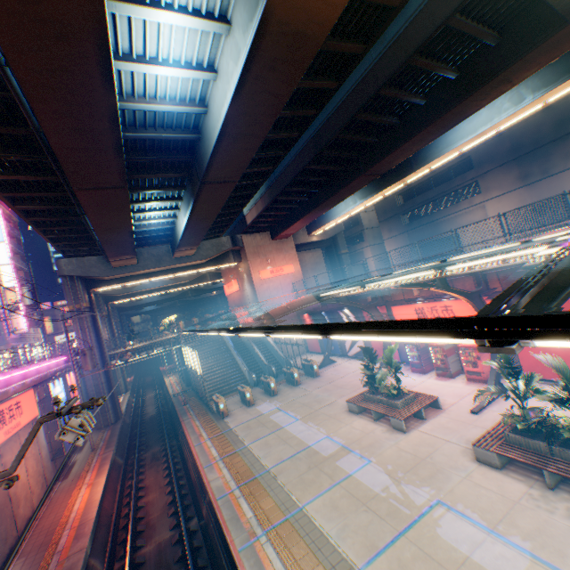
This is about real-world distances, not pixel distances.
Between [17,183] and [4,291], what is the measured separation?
40607 mm

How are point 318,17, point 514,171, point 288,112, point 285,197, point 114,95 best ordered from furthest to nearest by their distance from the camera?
1. point 514,171
2. point 285,197
3. point 288,112
4. point 114,95
5. point 318,17

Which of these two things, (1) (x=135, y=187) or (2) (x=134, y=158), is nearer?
(2) (x=134, y=158)

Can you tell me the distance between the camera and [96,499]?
1382cm

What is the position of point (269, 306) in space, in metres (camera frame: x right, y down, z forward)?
(-0.73, 1.02, 13.31)

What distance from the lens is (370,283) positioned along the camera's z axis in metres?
7.56

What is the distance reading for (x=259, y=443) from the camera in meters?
14.9

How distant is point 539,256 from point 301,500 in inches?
413

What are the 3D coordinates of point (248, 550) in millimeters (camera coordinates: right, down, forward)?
(-1125, 8089, 8672)

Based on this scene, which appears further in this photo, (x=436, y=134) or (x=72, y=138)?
(x=436, y=134)

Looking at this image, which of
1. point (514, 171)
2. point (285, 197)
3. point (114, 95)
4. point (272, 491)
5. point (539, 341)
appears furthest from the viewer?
point (514, 171)

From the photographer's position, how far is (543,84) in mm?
14844

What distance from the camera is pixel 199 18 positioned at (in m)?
7.81

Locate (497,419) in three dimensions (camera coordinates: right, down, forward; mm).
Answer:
(8752, 5559, 11742)

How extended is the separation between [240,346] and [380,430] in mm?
20298

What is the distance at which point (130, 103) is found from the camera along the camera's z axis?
33.1 feet

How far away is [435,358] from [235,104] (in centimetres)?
1739

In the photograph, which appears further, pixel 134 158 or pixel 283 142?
pixel 283 142

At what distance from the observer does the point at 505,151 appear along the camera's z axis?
29969mm

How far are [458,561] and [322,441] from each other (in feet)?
23.7

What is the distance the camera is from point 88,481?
15.8m

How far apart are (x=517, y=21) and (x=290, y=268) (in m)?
26.1

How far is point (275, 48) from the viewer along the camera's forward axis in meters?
7.90
